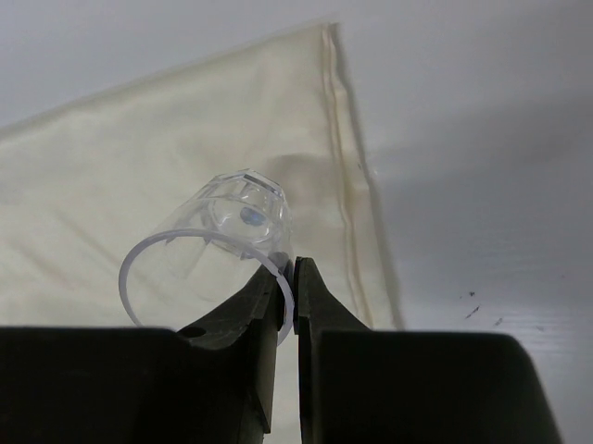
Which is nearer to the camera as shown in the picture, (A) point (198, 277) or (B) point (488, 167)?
(B) point (488, 167)

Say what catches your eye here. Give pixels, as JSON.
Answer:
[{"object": "clear cup", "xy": [229, 228]}]

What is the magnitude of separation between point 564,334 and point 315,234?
0.488ft

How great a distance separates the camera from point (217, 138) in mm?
229

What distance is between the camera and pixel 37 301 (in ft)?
1.02

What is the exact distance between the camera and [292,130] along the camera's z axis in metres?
0.21

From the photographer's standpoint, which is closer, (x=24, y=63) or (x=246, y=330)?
(x=246, y=330)

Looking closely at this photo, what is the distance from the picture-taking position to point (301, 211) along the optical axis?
0.735 ft

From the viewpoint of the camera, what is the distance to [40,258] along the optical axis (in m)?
0.30

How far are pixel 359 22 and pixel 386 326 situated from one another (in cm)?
17.5

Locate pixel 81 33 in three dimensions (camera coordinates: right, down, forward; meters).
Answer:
(-0.151, -0.126, 0.243)

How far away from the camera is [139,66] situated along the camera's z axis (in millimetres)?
235

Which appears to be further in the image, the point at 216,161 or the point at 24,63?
the point at 24,63

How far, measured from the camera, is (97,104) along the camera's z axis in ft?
0.82

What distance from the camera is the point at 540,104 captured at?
7.00 inches

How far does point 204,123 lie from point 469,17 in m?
0.16

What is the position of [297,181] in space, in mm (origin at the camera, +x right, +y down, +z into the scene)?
(-4, -23, 221)

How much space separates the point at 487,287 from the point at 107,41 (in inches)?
11.15
